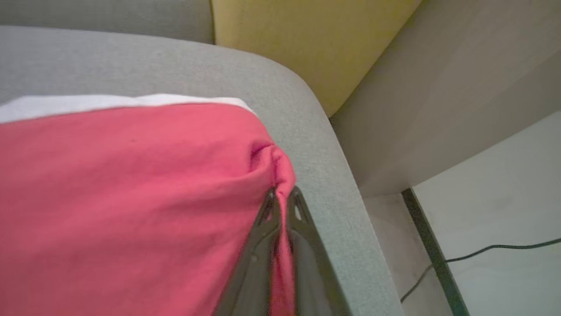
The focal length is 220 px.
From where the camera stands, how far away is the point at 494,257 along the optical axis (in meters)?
0.511

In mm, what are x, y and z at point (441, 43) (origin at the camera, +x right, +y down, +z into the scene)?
(252, -207, 327)

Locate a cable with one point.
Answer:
(514, 247)

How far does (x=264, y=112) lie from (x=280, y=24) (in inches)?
6.75

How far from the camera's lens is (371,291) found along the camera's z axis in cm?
17.6

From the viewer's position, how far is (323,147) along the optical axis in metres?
0.245

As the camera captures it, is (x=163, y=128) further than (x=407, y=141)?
No

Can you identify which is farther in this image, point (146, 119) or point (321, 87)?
point (321, 87)

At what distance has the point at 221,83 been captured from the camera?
232 millimetres

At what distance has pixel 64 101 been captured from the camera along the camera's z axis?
0.509 feet

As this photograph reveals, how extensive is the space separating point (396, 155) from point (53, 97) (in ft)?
1.639

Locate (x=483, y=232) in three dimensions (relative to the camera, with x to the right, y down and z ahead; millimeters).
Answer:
(500, 141, 513)

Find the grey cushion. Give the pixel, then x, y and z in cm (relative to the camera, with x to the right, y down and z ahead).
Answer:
(316, 132), at (4.2, -5.1, 25.5)

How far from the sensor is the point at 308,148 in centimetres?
23.0

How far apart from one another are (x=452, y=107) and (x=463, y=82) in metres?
0.037

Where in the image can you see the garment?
(132,198)

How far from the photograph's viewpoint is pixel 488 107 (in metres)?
0.298

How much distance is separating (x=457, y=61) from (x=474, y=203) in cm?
39.6

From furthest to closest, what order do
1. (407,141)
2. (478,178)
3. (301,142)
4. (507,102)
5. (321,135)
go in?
(478,178), (407,141), (507,102), (321,135), (301,142)

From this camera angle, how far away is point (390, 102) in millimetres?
429
